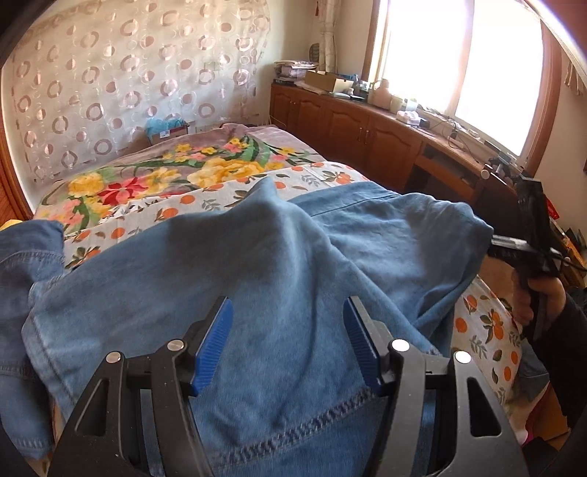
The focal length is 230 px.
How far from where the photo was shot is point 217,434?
0.289ft

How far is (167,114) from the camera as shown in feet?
4.657

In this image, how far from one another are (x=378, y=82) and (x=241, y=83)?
3.713 feet

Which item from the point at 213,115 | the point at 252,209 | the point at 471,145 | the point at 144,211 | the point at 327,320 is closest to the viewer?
the point at 327,320

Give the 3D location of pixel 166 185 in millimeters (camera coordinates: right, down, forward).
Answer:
(-469, -232, 758)

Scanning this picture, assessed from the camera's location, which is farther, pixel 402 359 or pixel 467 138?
pixel 467 138

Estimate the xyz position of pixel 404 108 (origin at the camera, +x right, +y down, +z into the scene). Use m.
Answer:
(0.796, -0.945, 1.197)

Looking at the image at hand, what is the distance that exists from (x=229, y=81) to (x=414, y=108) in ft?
4.835

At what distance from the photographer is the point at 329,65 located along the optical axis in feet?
4.879

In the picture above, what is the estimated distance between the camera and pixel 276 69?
1.631 m

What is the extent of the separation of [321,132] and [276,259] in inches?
66.51

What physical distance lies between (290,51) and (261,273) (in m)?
2.333

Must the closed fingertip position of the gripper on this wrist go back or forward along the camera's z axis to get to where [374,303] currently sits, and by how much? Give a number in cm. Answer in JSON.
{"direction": "forward", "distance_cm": 3.4}

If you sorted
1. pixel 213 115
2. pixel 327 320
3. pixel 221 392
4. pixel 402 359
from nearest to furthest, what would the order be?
pixel 402 359 < pixel 221 392 < pixel 327 320 < pixel 213 115

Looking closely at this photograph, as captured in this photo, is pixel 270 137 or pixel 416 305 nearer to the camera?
pixel 416 305

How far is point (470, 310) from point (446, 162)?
117.4 cm

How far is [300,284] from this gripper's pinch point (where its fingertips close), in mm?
36

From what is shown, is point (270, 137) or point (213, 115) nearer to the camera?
point (270, 137)

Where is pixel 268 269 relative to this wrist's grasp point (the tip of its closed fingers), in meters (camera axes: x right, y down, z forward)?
(-0.014, -0.018, 0.028)

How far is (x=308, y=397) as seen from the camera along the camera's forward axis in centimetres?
11.4

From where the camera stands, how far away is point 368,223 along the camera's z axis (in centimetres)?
27.9

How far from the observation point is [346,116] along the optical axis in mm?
1341

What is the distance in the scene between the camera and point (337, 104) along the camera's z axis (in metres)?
1.352

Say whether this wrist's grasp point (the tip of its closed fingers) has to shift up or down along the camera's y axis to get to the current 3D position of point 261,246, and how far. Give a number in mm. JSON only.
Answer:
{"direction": "up", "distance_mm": 35}

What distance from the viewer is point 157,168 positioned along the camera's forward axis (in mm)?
836

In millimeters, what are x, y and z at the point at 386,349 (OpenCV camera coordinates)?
(36, 38, 71)

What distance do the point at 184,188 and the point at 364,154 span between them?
1.148 m
